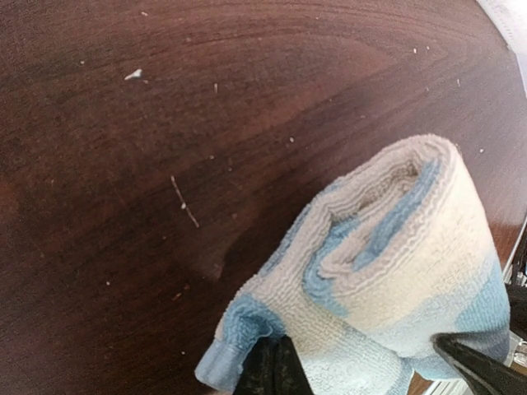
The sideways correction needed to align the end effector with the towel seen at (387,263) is 3.0 cm right.
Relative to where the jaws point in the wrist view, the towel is 4.4 cm up.
